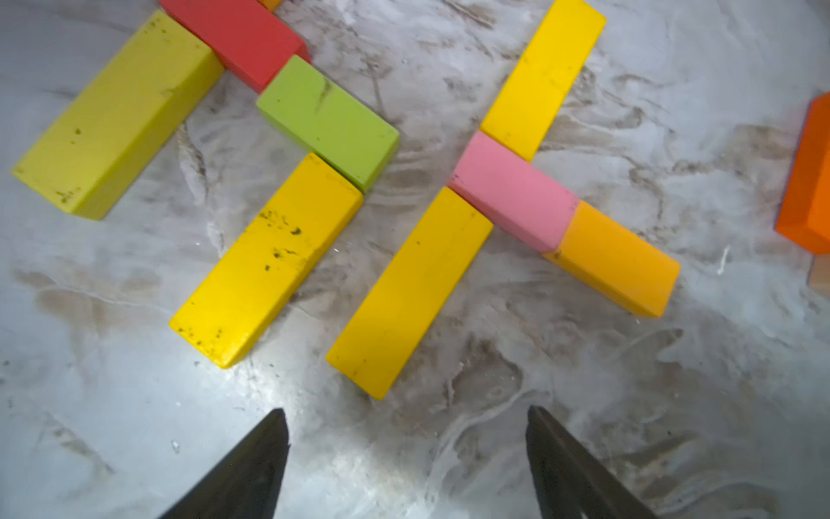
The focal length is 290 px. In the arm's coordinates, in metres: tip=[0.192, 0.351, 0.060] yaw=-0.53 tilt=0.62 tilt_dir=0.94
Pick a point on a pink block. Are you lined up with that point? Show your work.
Pink block: pixel (525, 202)
Going straight down, the gripper lands at: (403, 386)
Gap right in the picture ~ 0.056 m
Gap up in the picture ~ 0.082 m
Picture right, in the arm's axes = (cos(yaw), sin(yaw)) = (cos(-0.53), sin(-0.53)) = (0.863, -0.506)
Picture up, in the arm's axes = (-sin(yaw), cos(yaw)) = (0.506, 0.863)
Move = gap right * picture right + gap up * picture up = 0.056 * (0.863, -0.506) + 0.082 * (0.506, 0.863) = (0.090, 0.042) m
Goal = tip + move = (0.192, 0.351) + (0.090, 0.042) = (0.282, 0.393) m
Length of the move = sqrt(0.090**2 + 0.042**2) = 0.099 m
Lined up (within 0.02 m)? 0.099 >= 0.02, so no
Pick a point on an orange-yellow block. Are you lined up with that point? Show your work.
Orange-yellow block: pixel (601, 253)
Going straight down, the gripper lands at: (403, 386)
Gap right in the picture ~ 0.093 m
Gap up in the picture ~ 0.060 m
Picture right, in the arm's axes = (cos(yaw), sin(yaw)) = (cos(-0.53), sin(-0.53)) = (0.863, -0.506)
Picture up, in the arm's axes = (-sin(yaw), cos(yaw)) = (0.506, 0.863)
Move = gap right * picture right + gap up * picture up = 0.093 * (0.863, -0.506) + 0.060 * (0.506, 0.863) = (0.111, 0.005) m
Goal = tip + move = (0.192, 0.351) + (0.111, 0.005) = (0.303, 0.356) m
Length of the move = sqrt(0.111**2 + 0.005**2) = 0.111 m
Lined up (within 0.02 m)? 0.111 >= 0.02, so no
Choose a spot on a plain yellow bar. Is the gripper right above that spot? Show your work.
Plain yellow bar: pixel (84, 161)
Going straight down, the gripper lands at: (403, 386)
Gap right in the picture ~ -0.136 m
Gap up in the picture ~ 0.090 m
Picture right, in the arm's axes = (cos(yaw), sin(yaw)) = (cos(-0.53), sin(-0.53)) = (0.863, -0.506)
Picture up, in the arm's axes = (-sin(yaw), cos(yaw)) = (0.506, 0.863)
Move = gap right * picture right + gap up * picture up = -0.136 * (0.863, -0.506) + 0.090 * (0.506, 0.863) = (-0.072, 0.146) m
Goal = tip + move = (0.192, 0.351) + (-0.072, 0.146) = (0.120, 0.497) m
Length of the move = sqrt((-0.072)**2 + 0.146**2) = 0.163 m
Lined up (within 0.02 m)? 0.163 >= 0.02, so no
